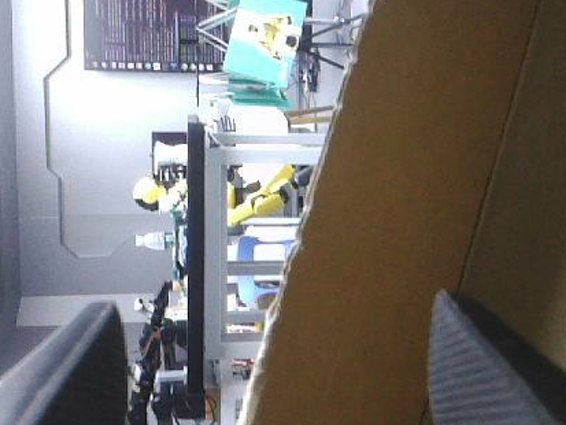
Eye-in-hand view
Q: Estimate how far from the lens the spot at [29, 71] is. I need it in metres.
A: 4.718 m
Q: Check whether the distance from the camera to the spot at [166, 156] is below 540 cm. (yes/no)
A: yes
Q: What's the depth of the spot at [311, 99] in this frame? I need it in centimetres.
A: 458.3 cm
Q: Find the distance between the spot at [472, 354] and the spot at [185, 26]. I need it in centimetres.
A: 318.0 cm
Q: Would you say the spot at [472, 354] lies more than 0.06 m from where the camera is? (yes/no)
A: yes
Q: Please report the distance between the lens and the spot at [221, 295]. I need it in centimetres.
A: 191.0 cm
